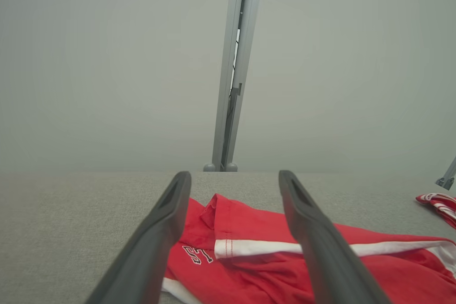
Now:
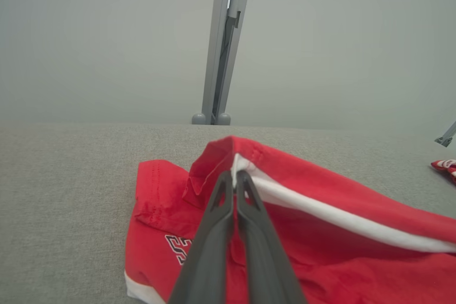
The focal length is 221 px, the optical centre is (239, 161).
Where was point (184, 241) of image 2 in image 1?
[196, 250]
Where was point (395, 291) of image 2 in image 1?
hidden
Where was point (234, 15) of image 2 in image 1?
[237, 86]
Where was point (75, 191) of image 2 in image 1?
[114, 219]
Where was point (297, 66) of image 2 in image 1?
[292, 121]
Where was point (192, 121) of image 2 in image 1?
[203, 169]
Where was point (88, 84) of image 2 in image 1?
[118, 142]
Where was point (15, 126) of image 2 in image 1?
[67, 174]
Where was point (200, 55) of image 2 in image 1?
[211, 117]
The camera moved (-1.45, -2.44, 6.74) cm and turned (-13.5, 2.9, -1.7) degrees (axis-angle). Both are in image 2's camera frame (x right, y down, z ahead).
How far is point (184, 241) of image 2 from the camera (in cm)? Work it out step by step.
In image 1: (196, 250)
Lens distortion: small
Without the rotation = (196, 250) rotated by (13.5, -2.9, 1.7) degrees = (186, 193)
Shift in y = 193 - 241 = -48 px
Pixels from centre = 193 - 161 = 32 px
Depth = (focal length * move down - pixels from centre * move ahead) / shift = (221 * (-2.44) - 32 * 6.74) / (-48) = (-539.24 - 215.68) / (-48) = -754.92 / (-48) = 15.7 cm
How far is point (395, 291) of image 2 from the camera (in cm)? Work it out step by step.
In image 1: hidden, so can't triangulate
Depth ~ 15.1 cm
